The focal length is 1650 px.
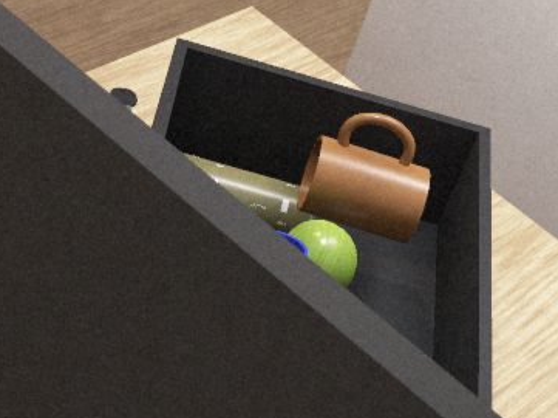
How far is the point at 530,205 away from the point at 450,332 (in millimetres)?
608

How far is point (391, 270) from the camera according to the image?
1.516 metres

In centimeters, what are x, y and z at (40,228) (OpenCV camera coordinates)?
(-10.4, 0.8, 72.0)

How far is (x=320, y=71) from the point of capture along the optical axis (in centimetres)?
172.9

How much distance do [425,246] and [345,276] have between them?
0.218 m

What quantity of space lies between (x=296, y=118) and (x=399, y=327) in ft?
0.716

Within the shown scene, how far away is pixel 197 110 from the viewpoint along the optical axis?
1.527 metres

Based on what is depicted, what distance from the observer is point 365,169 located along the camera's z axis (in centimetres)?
142.1

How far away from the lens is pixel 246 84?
1.503m

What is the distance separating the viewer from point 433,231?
157.6 cm

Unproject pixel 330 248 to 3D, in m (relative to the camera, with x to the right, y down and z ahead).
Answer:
(0.042, 0.032, 1.346)

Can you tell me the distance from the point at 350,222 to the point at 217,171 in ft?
0.424

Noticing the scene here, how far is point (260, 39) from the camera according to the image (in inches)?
68.62

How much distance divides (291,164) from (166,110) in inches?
7.44

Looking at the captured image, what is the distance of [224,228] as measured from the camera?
64.5 centimetres

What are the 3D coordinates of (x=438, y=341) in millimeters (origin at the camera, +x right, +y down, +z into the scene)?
(139, 116, 1440)

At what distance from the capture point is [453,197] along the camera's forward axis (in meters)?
1.545
